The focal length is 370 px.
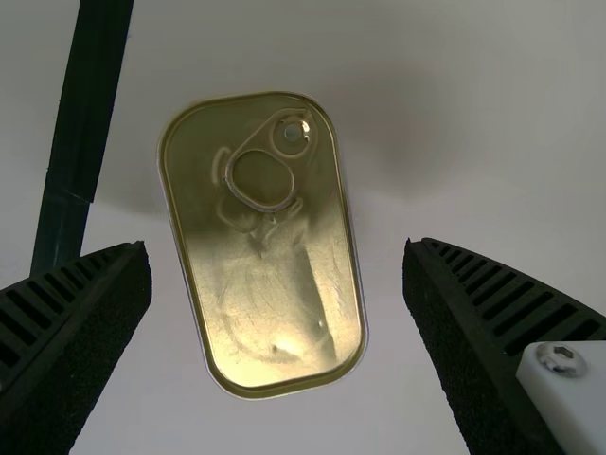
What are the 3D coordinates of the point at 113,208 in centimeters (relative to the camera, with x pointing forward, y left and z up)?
(15.7, 8.1, 0.8)

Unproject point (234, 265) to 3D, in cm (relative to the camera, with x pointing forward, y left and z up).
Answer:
(12.0, 2.2, -1.3)

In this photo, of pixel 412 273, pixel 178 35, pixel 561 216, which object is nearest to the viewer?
pixel 412 273

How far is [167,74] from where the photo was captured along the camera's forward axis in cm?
15.0

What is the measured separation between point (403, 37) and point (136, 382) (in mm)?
196

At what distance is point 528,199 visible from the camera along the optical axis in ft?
0.587

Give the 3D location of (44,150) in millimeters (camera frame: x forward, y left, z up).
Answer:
(150, 106, 31)

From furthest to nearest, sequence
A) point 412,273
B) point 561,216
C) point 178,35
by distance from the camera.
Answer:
1. point 561,216
2. point 178,35
3. point 412,273

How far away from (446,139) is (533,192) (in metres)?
0.053

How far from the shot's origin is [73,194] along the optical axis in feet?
0.507

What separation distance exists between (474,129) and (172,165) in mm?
133

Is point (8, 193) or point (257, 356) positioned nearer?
point (257, 356)

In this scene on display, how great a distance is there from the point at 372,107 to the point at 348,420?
15.4 centimetres

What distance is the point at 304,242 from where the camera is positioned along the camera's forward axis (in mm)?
120

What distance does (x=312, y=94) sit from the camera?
0.158m

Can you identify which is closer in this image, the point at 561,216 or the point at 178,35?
the point at 178,35

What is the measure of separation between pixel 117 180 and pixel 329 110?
0.094 metres

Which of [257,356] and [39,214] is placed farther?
[39,214]

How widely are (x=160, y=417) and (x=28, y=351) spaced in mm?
131

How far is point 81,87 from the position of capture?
14.7cm

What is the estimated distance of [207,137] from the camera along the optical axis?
111 mm

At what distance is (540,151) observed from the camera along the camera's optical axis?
17.5cm

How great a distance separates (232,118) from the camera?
11.1 cm
